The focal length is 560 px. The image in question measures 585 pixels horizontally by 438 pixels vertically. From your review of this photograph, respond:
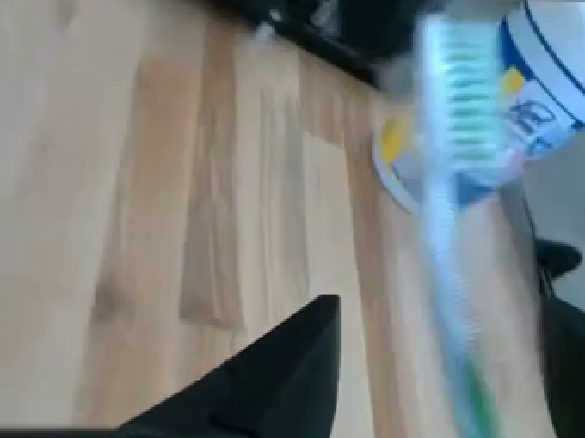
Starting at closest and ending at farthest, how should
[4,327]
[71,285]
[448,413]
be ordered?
[4,327] → [71,285] → [448,413]

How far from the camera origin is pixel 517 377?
1.500ft

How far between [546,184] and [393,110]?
2.64 m

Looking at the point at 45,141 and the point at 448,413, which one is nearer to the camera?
the point at 45,141

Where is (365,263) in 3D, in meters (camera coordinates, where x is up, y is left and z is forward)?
(-0.034, -0.056, 0.421)

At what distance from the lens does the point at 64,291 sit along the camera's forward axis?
291 millimetres

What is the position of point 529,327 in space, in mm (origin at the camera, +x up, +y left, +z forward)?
(-104, -226, 507)

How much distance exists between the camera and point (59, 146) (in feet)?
1.08

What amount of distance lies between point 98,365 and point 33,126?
0.448ft

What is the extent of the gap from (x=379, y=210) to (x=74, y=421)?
0.911 ft

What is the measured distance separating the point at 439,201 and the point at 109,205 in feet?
0.85

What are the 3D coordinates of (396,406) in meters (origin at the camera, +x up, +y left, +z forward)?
(-0.126, -0.070, 0.367)

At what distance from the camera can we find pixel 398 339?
0.40 metres

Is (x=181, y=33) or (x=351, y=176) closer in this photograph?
(x=181, y=33)

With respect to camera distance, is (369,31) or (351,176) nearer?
(369,31)

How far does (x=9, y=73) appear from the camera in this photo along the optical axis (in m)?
0.34

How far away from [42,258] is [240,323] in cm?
10.8

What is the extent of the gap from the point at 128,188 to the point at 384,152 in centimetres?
22.4

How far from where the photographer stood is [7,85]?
13.06 inches

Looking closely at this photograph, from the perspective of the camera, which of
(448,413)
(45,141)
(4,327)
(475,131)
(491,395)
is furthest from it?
(491,395)

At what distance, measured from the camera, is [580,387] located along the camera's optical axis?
79 mm

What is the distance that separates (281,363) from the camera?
3.03 inches

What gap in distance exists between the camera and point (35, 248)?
29.4 centimetres
